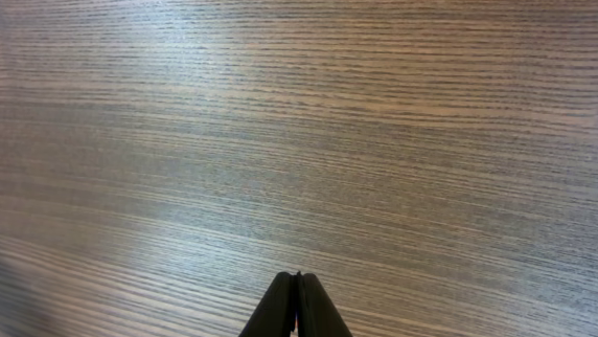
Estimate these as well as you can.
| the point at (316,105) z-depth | 18.9 centimeters |
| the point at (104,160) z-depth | 23.8 centimeters |
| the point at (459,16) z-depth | 16.0 centimeters |
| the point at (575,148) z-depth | 16.2 centimeters |
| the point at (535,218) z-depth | 17.4 centimeters |
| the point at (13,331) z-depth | 31.9 centimeters |
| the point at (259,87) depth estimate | 19.5 centimeters |
